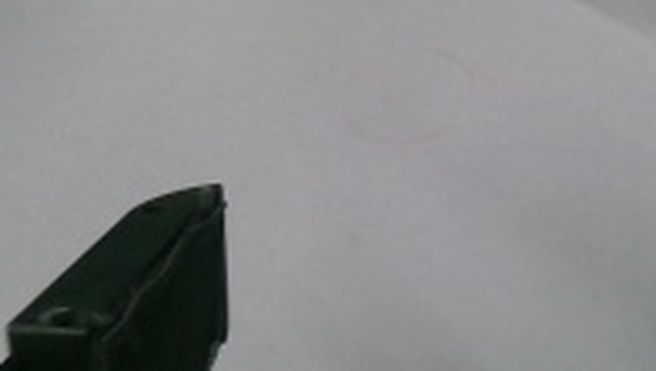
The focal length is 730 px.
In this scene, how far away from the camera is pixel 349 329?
0.17 meters

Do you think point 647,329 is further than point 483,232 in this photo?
No

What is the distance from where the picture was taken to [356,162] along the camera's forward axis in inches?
7.94

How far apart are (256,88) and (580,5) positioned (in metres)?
0.10

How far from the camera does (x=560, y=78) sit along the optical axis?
20.2 centimetres

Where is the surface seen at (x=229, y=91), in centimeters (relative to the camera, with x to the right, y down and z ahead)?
(-3.1, -3.0, 23.5)

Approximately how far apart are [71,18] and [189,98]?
0.263 ft

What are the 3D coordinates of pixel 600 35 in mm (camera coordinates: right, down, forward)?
(81, -45, 209)

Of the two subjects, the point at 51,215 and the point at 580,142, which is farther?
the point at 51,215

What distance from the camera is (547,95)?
0.20 meters

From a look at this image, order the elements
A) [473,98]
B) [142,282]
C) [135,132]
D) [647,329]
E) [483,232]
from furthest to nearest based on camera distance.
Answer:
[135,132] → [473,98] → [483,232] → [647,329] → [142,282]

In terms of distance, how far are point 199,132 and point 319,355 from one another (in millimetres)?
89

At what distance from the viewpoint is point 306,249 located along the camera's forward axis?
0.19 m

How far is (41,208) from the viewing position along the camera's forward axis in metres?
0.22

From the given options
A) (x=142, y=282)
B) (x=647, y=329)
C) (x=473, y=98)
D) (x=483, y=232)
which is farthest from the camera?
(x=473, y=98)

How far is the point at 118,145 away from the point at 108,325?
0.17 m

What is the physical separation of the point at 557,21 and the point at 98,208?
14.7 centimetres

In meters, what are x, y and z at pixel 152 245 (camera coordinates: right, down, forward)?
(-0.019, 0.006, 0.081)

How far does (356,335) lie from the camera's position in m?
0.17

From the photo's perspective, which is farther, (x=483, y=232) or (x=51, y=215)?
(x=51, y=215)

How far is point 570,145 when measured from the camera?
18.6 cm

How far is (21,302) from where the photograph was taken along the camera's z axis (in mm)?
201

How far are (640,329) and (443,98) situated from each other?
8.8 centimetres
